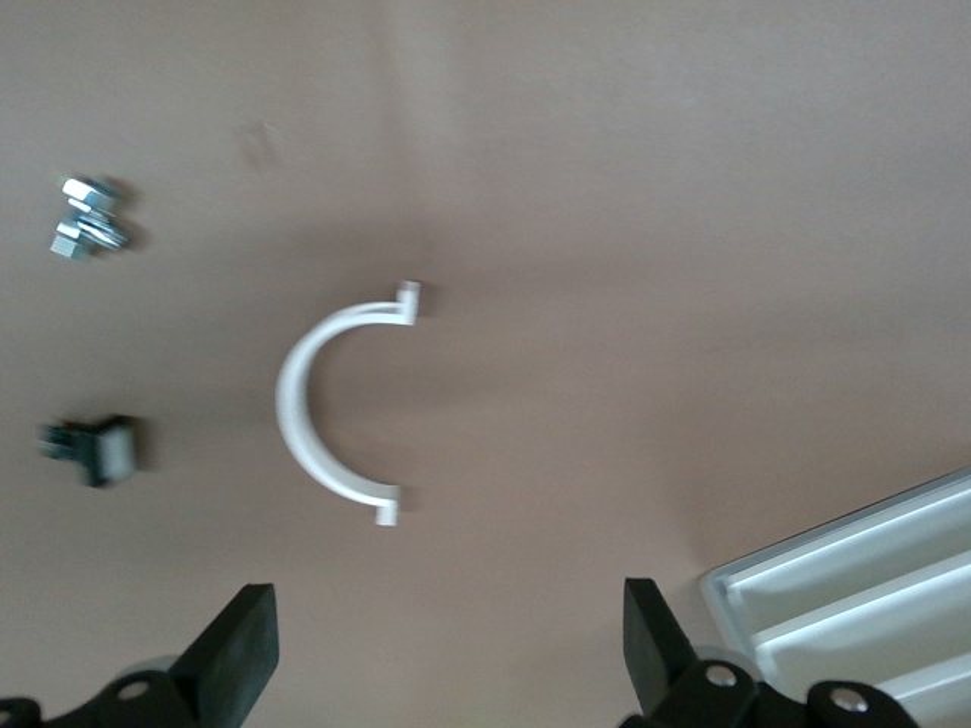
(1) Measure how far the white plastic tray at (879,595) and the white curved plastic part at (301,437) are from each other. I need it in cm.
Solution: Best guess: 44.5 cm.
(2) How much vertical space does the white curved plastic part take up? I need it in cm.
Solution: I'd say 2.0 cm.
